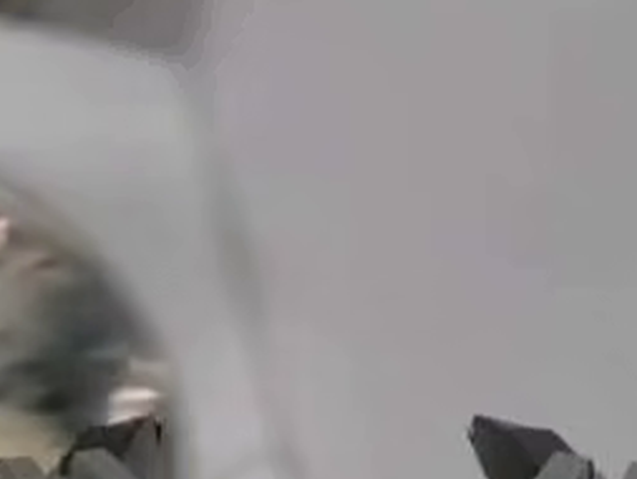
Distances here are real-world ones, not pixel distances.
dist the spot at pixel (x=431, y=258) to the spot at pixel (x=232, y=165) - 313 mm
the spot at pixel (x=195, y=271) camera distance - 720 mm
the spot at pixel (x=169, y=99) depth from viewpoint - 849 mm
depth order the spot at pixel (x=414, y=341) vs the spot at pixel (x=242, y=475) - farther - the spot at pixel (x=242, y=475)
